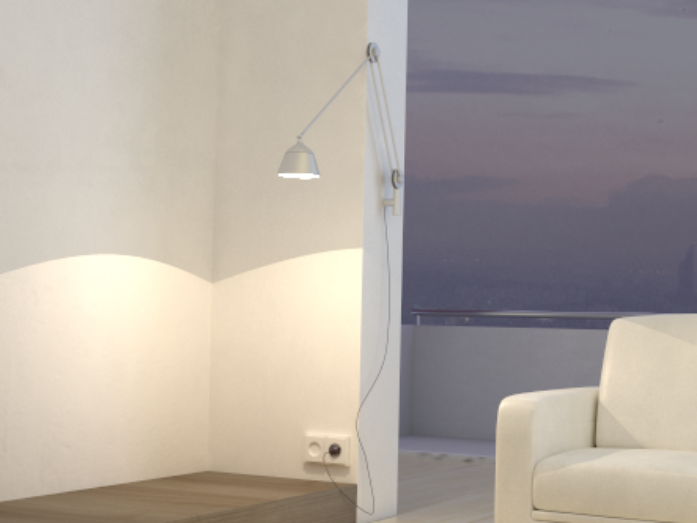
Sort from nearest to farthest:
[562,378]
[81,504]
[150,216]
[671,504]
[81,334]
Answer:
1. [671,504]
2. [81,504]
3. [81,334]
4. [150,216]
5. [562,378]

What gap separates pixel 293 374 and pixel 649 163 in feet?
25.0

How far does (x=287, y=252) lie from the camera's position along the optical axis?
565 centimetres

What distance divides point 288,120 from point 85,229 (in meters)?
1.03

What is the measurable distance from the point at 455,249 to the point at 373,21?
670 cm

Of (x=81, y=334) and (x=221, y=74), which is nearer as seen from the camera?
(x=81, y=334)

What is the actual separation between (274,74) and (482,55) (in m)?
6.80

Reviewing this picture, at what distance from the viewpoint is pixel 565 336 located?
8958 mm

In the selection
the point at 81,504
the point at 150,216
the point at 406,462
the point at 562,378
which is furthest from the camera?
the point at 562,378

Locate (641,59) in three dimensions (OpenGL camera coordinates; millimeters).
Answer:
(2624, 1811, -12563)

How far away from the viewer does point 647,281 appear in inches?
492

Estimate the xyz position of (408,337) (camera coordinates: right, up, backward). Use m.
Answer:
(0.40, -0.51, -9.38)

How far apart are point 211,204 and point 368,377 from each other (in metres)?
1.00

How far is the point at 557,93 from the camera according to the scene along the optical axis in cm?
1240

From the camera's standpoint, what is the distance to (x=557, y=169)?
487 inches

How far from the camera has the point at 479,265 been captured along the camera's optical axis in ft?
40.0

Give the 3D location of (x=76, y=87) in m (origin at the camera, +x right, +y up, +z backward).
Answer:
(-0.99, 0.63, -5.07)

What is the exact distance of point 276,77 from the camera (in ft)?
18.8

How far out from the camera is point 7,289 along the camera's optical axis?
4.75m

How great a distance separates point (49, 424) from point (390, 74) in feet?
6.48

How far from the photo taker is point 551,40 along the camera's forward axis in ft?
40.7

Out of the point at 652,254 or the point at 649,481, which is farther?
the point at 652,254
